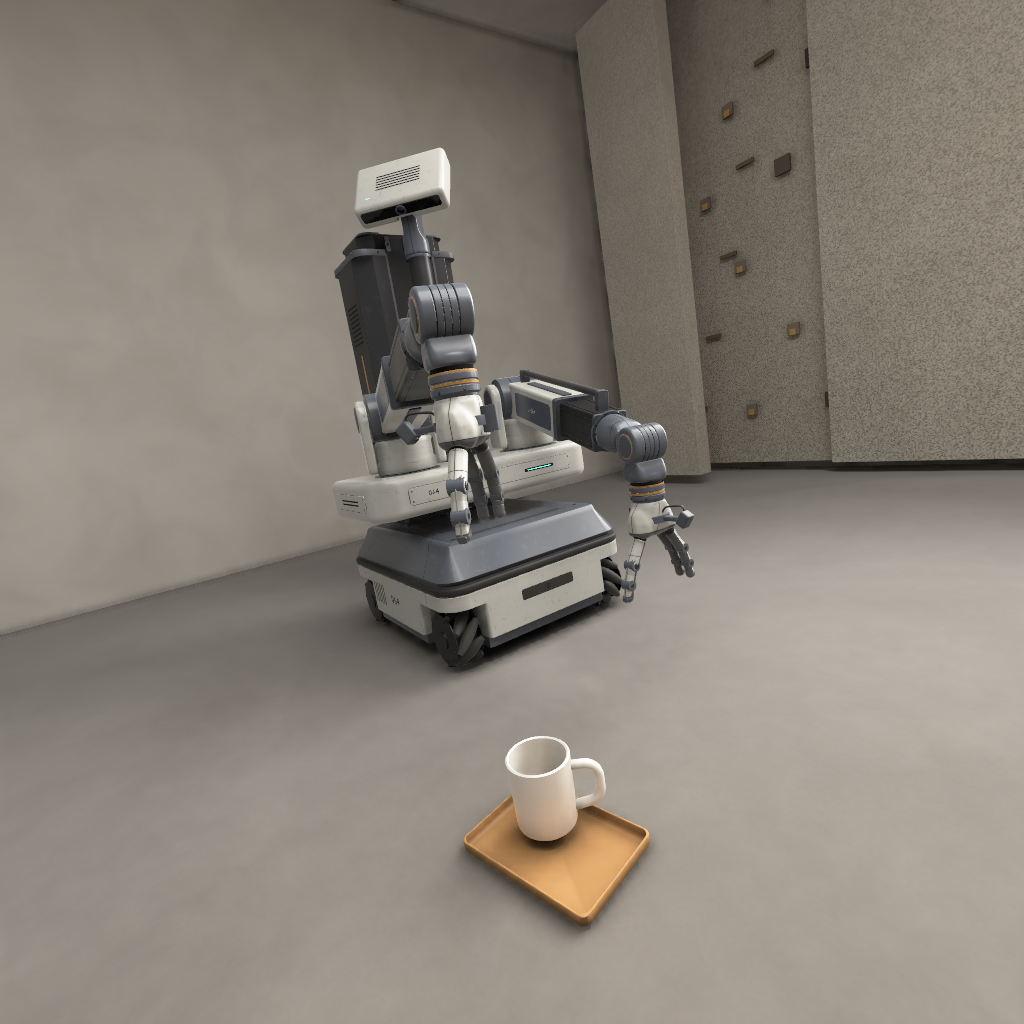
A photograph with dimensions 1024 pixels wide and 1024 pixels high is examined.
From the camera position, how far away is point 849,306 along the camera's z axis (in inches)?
89.20

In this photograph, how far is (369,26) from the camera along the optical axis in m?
2.628

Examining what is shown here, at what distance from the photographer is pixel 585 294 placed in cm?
348.4

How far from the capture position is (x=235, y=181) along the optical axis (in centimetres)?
234.6

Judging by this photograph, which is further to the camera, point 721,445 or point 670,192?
point 721,445

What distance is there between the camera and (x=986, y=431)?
6.542 feet

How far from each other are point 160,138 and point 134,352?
0.879 meters

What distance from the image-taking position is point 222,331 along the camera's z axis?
2.349m

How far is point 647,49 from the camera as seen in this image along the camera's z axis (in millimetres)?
2421

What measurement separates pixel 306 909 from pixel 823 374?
2720mm

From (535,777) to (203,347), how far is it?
240.7 cm

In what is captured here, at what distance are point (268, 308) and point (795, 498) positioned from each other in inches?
94.76

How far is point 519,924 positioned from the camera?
0.531 meters

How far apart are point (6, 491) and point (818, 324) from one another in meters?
3.377

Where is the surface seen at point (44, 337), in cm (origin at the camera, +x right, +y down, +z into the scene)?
(-175.9, -65.7, 202.4)

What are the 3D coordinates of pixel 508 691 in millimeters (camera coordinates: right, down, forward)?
(-6, 329, 986)

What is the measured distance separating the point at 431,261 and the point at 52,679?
1.497m

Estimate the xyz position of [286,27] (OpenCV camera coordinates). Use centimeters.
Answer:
(-101.6, -218.3, 242.4)

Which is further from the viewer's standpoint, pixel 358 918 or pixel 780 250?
pixel 780 250

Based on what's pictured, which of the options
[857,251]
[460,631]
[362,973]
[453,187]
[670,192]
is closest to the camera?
[362,973]

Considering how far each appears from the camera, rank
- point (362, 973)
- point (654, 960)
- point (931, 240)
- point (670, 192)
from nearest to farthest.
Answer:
1. point (654, 960)
2. point (362, 973)
3. point (931, 240)
4. point (670, 192)

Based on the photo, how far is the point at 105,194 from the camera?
210.1 cm
